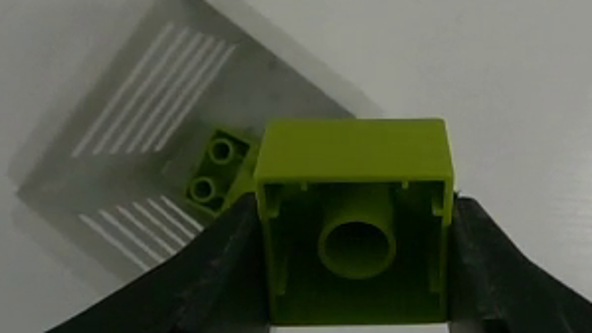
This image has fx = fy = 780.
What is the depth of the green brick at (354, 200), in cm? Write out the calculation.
True span ≈ 3.7 cm
Edges: (354, 119), (354, 324)
Span in pixels = 324 − 119 = 205 px
Depth = focal length × true span / span in pixels = 780 × 3.7 / 205 = 14.1 cm
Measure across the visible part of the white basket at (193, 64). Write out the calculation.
True span ≈ 8.4 cm
Edges: (87, 273), (275, 28)
Span in pixels = √((275 − 87)² + (273 − 28)²) = 309 px
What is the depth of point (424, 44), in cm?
31.0
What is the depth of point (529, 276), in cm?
10.0
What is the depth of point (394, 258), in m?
0.136
